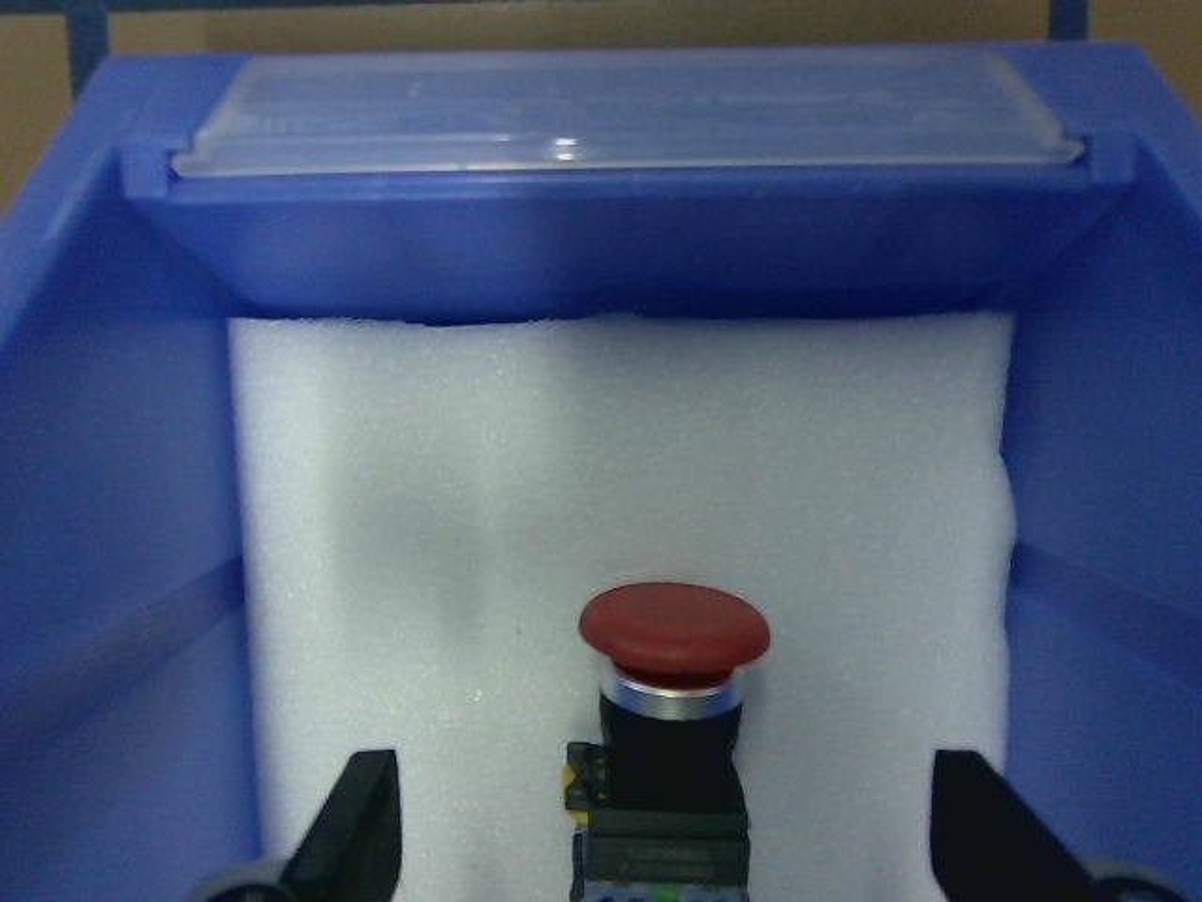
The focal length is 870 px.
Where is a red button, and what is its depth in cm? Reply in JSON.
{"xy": [669, 634], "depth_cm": 17.1}
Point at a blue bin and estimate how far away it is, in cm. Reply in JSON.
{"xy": [132, 258], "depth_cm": 15.3}
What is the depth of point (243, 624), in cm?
19.5
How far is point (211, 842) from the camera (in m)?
0.18
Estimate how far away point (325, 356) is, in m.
0.19
